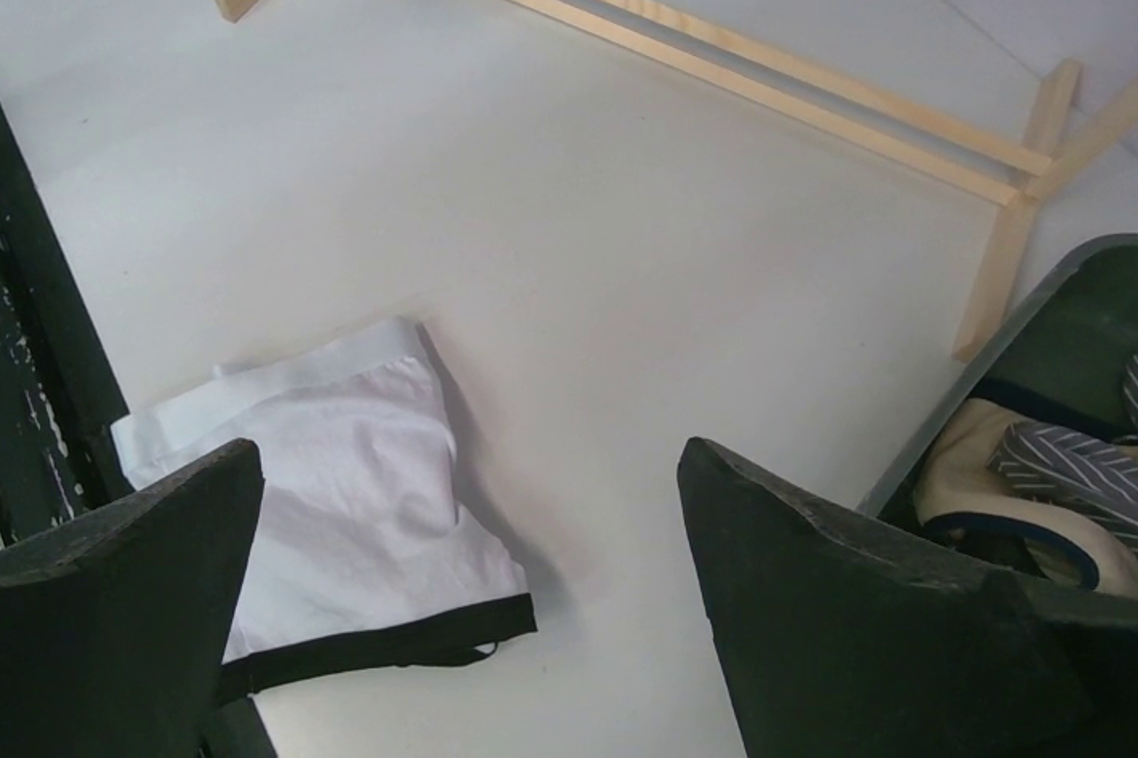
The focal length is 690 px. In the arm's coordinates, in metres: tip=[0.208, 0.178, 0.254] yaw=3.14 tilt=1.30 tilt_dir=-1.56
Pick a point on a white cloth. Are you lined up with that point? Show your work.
White cloth: pixel (375, 556)
Where the gripper would land if lowered vertically: (490, 571)
Gap right in the picture: about -0.056 m
Gap up in the picture: about 0.008 m
Picture right, in the arm's axes = (cos(yaw), sin(yaw)) = (cos(3.14), sin(3.14)) = (-1.000, 0.002)
Picture up, in the arm's axes = (-sin(yaw), cos(yaw)) = (-0.002, -1.000)
Move = gap right * picture right + gap up * picture up = -0.056 * (-1.000, 0.002) + 0.008 * (-0.002, -1.000) = (0.056, -0.008) m
Goal = tip + move = (0.208, 0.178) + (0.056, -0.008) = (0.264, 0.170) m
Distance to move = sqrt(0.056^2 + (-0.008)^2) = 0.057 m
Lined up (within 0.02 m)? 0.057 >= 0.02, so no
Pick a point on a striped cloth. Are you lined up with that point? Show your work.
Striped cloth: pixel (1069, 470)
Where the gripper would land if lowered vertically: (490, 571)
Gap right in the picture: about 0.283 m
Gap up in the picture: about 0.044 m
Picture right, in the arm's axes = (cos(yaw), sin(yaw)) = (cos(3.14), sin(3.14)) = (-1.000, 0.002)
Picture up, in the arm's axes = (-sin(yaw), cos(yaw)) = (-0.002, -1.000)
Move = gap right * picture right + gap up * picture up = 0.283 * (-1.000, 0.002) + 0.044 * (-0.002, -1.000) = (-0.283, -0.043) m
Goal = tip + move = (0.208, 0.178) + (-0.283, -0.043) = (-0.075, 0.135) m
Distance to move = sqrt((-0.283)^2 + (-0.043)^2) = 0.286 m
Lined up (within 0.02 m)? 0.286 >= 0.02, so no
